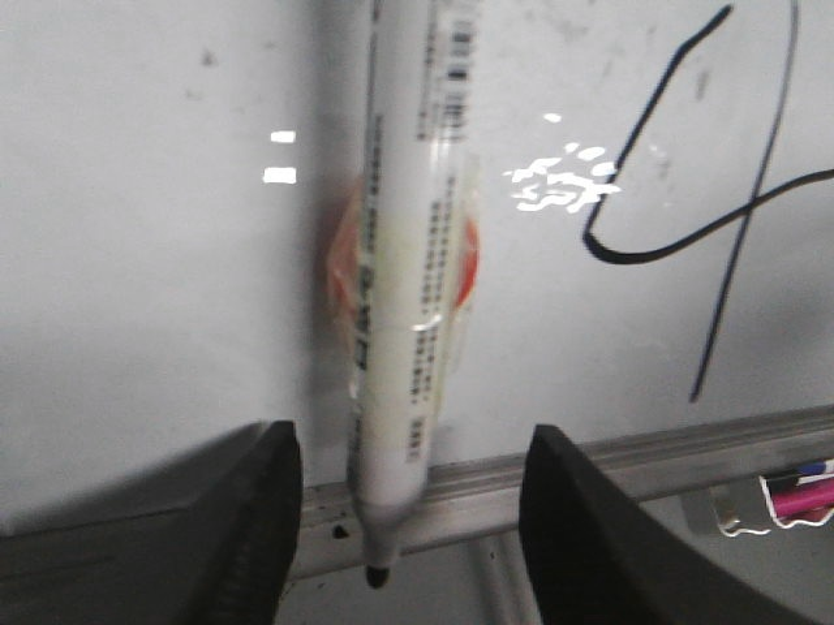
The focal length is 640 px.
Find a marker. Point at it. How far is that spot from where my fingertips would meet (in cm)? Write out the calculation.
Where the fingertips would meet: at (415, 468), depth: about 11.6 cm
Marker: at (412, 218), depth: about 9.8 cm
Ahead = object depth - fingertip depth = 9.8 - 11.6 = -1.8 cm
Right of the fingertips: about 0.0 cm
Down from the fingertips: about -4.4 cm
Total distance = sqrt(ahead^2 + right^2 + down^2) = sqrt((-1.8)^2 + 0.0^2 + (-4.4)^2) = 4.8 cm
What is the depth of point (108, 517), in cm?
12.4
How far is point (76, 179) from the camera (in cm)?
10.2
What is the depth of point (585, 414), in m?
0.170
